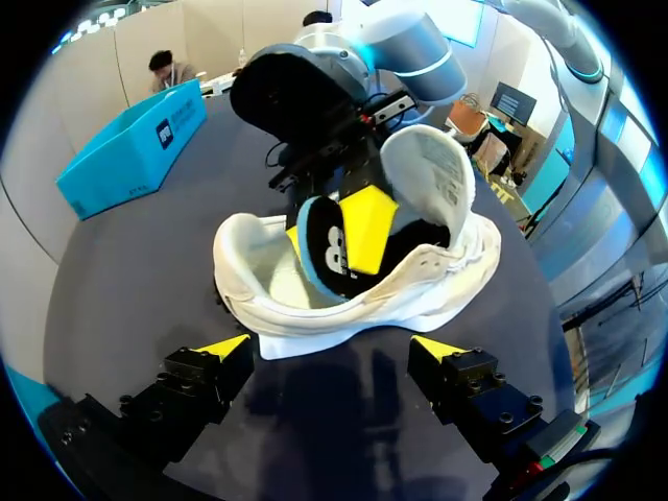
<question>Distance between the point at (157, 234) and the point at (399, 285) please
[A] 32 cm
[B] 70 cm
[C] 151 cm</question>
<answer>[A] 32 cm</answer>
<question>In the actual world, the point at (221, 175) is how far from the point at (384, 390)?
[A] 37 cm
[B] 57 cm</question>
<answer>[A] 37 cm</answer>
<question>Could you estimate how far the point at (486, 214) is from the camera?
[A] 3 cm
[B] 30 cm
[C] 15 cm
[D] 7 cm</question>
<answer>[B] 30 cm</answer>
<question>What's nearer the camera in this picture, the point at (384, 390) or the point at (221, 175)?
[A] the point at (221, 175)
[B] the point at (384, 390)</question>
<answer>[B] the point at (384, 390)</answer>
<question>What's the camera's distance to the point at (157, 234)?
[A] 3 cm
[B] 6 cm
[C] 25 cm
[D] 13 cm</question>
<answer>[C] 25 cm</answer>
